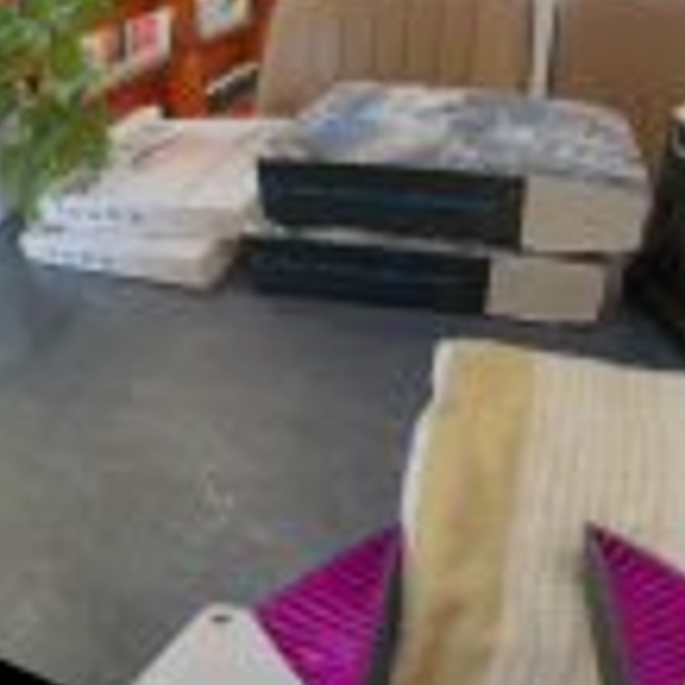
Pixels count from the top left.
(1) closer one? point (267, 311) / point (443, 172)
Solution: point (443, 172)
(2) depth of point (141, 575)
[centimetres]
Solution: 20.5 cm
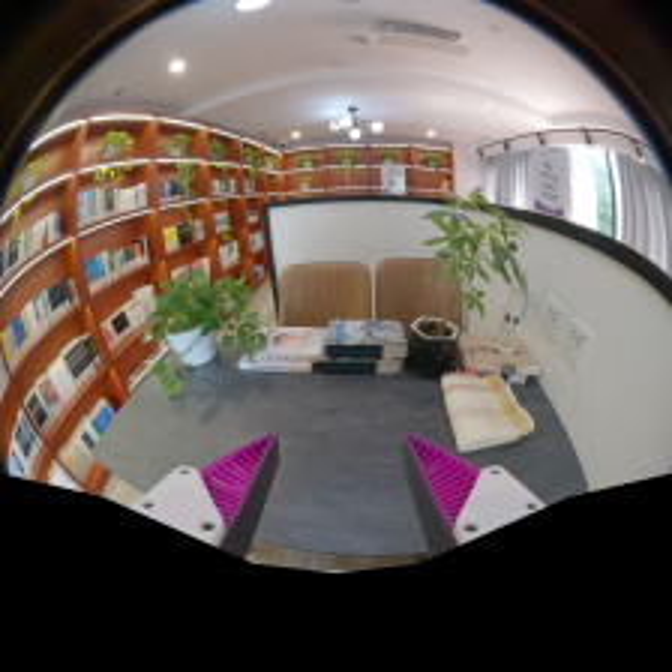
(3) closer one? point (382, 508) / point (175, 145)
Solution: point (382, 508)
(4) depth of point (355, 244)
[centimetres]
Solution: 157.3 cm
